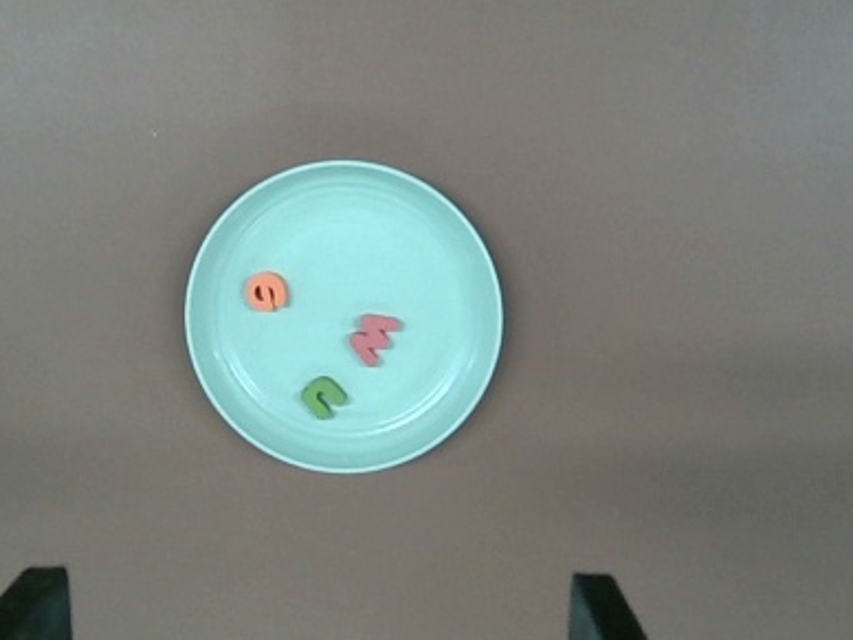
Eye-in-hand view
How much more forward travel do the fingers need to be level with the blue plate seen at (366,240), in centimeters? 38.7
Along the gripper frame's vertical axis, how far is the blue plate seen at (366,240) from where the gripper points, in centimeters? up 4.2
